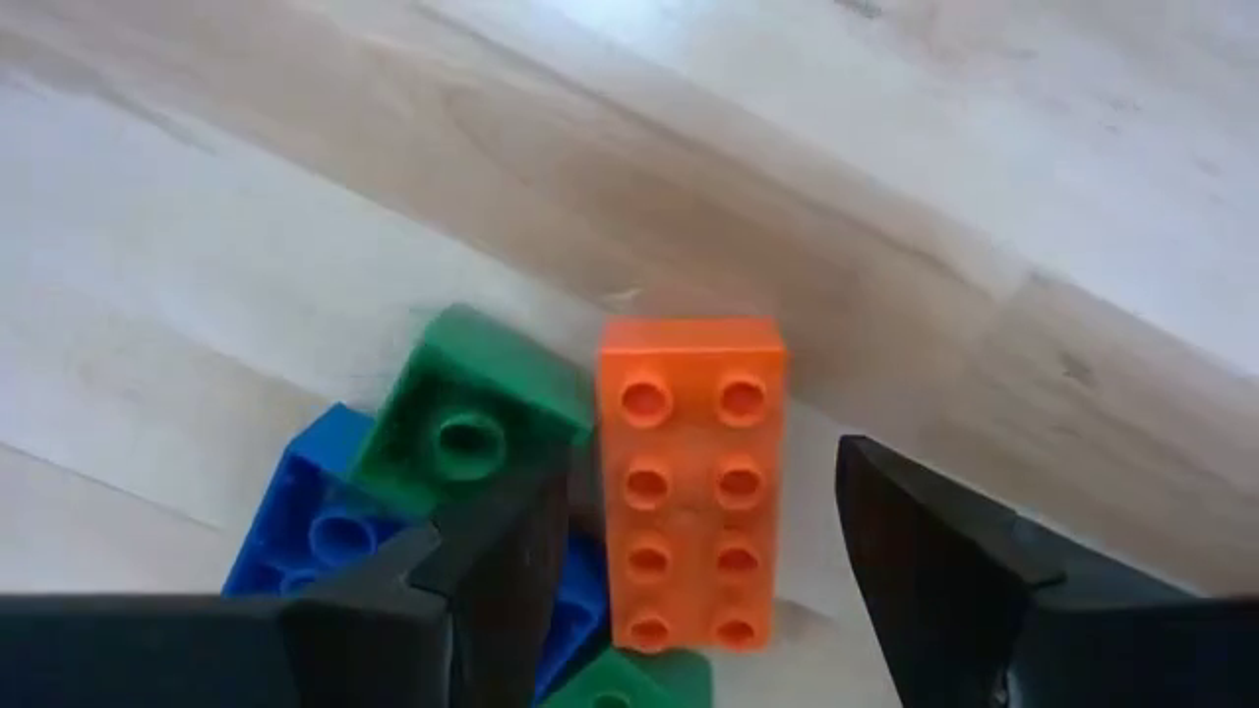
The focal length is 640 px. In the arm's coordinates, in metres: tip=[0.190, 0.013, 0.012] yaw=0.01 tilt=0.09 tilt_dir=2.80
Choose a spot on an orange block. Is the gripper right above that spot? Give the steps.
Orange block: pixel (693, 394)
Spot straight below the gripper: (696, 468)
Offset right in the picture ≈ -0.001 m
Offset up in the picture ≈ 0.014 m
Picture right, in the arm's axes = (cos(yaw), sin(yaw)) = (cos(0.01), sin(0.01)) = (1.000, 0.010)
Picture up, in the arm's axes = (-sin(yaw), cos(yaw)) = (-0.010, 1.000)
Move = offset right * picture right + offset up * picture up = -0.001 * (1.000, 0.010) + 0.014 * (-0.010, 1.000) = (-0.001, 0.014) m
New position = tip + move = (0.190, 0.013) + (-0.001, 0.014) = (0.189, 0.027) m
Distance to move = sqrt((-0.001)^2 + 0.014^2) = 0.014 m
Lined up (within 0.02 m)? 0.014 < 0.02, so yes
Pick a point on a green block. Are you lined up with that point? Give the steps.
Green block: pixel (626, 679)
Spot straight below the gripper: (696, 468)
Offset right in the picture ≈ -0.013 m
Offset up in the picture ≈ -0.052 m
Picture right, in the arm's axes = (cos(yaw), sin(yaw)) = (cos(0.01), sin(0.01)) = (1.000, 0.010)
Picture up, in the arm's axes = (-sin(yaw), cos(yaw)) = (-0.010, 1.000)
Move = offset right * picture right + offset up * picture up = -0.013 * (1.000, 0.010) + (-0.052) * (-0.010, 1.000) = (-0.012, -0.052) m
New position = tip + move = (0.190, 0.013) + (-0.012, -0.052) = (0.178, -0.039) m
Distance to move = sqrt((-0.012)^2 + (-0.052)^2) = 0.053 m
Lined up (within 0.02 m)? 0.053 >= 0.02, so no
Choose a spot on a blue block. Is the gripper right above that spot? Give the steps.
Blue block: pixel (321, 528)
Spot straight below the gripper: (696, 468)
Offset right in the picture ≈ -0.069 m
Offset up in the picture ≈ -0.014 m
Picture right, in the arm's axes = (cos(yaw), sin(yaw)) = (cos(0.01), sin(0.01)) = (1.000, 0.010)
Picture up, in the arm's axes = (-sin(yaw), cos(yaw)) = (-0.010, 1.000)
Move = offset right * picture right + offset up * picture up = -0.069 * (1.000, 0.010) + (-0.014) * (-0.010, 1.000) = (-0.069, -0.015) m
New position = tip + move = (0.190, 0.013) + (-0.069, -0.015) = (0.121, -0.002) m
Distance to move = sqrt((-0.069)^2 + (-0.015)^2) = 0.071 m
Lined up (within 0.02 m)? 0.071 >= 0.02, so no
